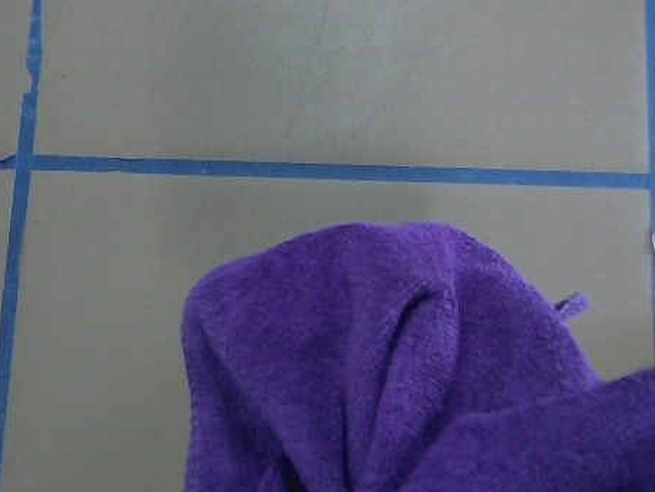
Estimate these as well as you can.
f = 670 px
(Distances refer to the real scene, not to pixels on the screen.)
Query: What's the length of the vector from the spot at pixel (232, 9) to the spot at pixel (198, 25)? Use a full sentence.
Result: The distance separating the spot at pixel (232, 9) and the spot at pixel (198, 25) is roughly 2.4 cm.
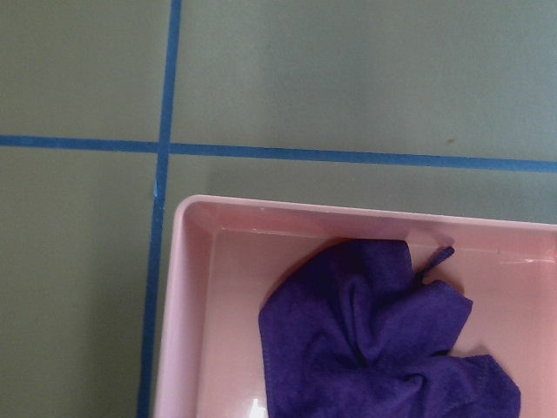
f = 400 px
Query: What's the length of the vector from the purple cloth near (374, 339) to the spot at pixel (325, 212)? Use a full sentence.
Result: The distance separating the purple cloth near (374, 339) and the spot at pixel (325, 212) is roughly 12.4 cm.
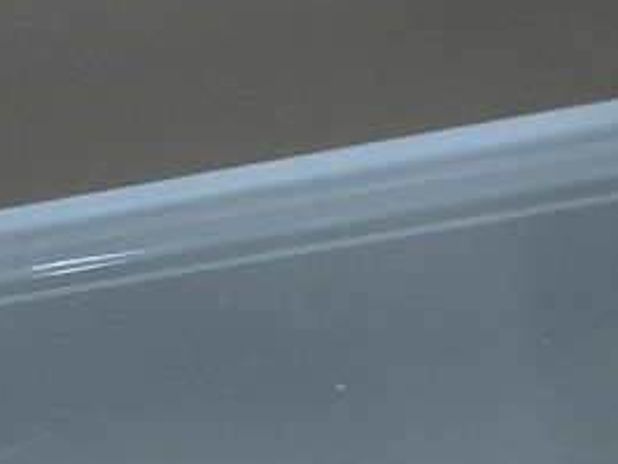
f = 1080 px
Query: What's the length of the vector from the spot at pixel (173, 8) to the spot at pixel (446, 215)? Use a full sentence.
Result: The distance separating the spot at pixel (173, 8) and the spot at pixel (446, 215) is roughly 10.6 cm.
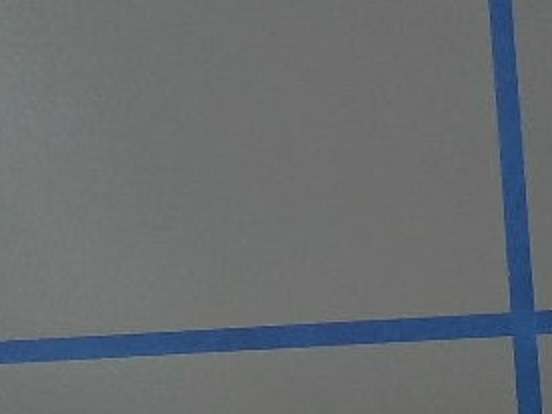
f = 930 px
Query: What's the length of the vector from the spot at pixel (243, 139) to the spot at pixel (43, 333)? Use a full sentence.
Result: The distance separating the spot at pixel (243, 139) and the spot at pixel (43, 333) is roughly 12.2 cm.
